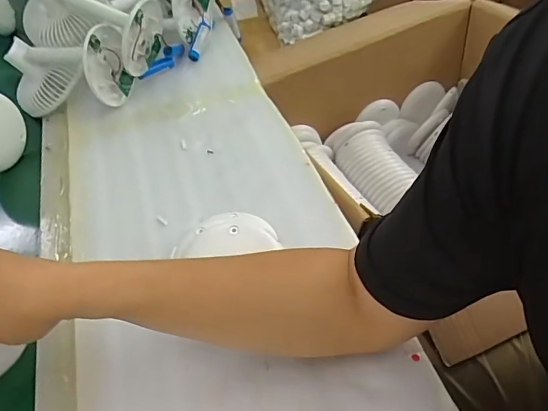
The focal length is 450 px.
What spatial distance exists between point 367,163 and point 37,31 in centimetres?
57.5

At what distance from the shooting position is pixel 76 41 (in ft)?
2.53

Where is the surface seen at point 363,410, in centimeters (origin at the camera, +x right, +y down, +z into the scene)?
(7.3, 16.6, 34.8)

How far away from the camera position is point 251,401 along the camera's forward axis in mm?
367

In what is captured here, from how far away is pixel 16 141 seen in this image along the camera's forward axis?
0.69 meters

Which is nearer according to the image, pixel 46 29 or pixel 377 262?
pixel 377 262

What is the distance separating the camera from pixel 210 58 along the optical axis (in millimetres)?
802

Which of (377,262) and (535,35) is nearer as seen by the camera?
(535,35)

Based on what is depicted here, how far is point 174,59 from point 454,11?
495 millimetres

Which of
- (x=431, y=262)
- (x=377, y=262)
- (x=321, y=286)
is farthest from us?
(x=321, y=286)

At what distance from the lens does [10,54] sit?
743 mm

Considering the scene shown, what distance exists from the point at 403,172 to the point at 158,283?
0.57 meters

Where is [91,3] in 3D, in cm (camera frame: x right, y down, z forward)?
(-26.5, -29.1, 71.7)

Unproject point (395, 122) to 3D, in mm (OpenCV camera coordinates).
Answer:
(249, -166, 939)

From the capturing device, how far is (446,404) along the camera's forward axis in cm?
34.2

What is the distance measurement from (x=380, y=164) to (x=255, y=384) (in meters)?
0.54

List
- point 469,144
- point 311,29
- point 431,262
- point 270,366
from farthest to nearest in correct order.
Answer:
point 311,29, point 270,366, point 431,262, point 469,144

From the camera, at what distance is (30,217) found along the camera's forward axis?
2.377ft

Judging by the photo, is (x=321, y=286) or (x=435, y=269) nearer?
(x=435, y=269)

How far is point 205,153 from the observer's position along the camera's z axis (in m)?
0.63

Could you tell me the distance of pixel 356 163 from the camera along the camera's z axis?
0.83 meters

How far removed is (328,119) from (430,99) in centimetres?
20.9

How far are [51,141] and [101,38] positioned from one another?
170mm
